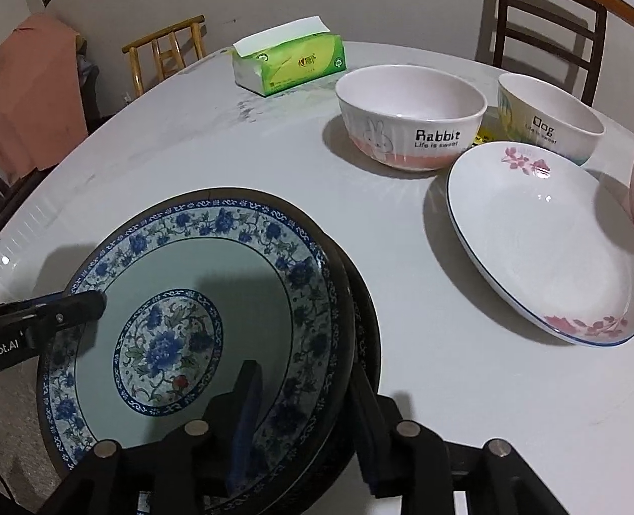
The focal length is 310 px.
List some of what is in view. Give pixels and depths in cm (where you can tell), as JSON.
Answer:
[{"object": "Dog bowl", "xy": [551, 118]}, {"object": "white floral plate", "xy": [549, 246], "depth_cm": 17.6}, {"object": "Rabbit bowl", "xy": [410, 115]}, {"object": "tissue pack", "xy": [289, 62], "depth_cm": 33.4}, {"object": "blue-patterned plate", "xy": [185, 322], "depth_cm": 15.7}]

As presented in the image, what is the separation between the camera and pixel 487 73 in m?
0.378

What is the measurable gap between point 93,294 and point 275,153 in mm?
192

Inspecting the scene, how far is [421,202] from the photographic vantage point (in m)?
0.211

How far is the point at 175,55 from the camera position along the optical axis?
107.8 centimetres

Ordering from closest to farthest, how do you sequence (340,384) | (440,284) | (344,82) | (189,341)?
(340,384), (189,341), (440,284), (344,82)

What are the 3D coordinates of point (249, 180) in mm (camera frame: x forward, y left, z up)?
(250, 55, 65)

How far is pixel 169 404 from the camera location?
13.1cm

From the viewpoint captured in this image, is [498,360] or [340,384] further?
[498,360]

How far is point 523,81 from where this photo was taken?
0.755ft

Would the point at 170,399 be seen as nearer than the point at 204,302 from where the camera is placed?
Yes

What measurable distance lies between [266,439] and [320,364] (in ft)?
0.121

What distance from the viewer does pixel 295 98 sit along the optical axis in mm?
345

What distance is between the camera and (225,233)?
0.175 m

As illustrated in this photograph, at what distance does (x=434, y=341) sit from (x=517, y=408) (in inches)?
2.37

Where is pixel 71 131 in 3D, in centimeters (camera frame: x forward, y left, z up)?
(144.8, 158.7, 89.0)

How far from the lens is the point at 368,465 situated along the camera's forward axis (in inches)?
2.57

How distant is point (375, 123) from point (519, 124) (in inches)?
5.46
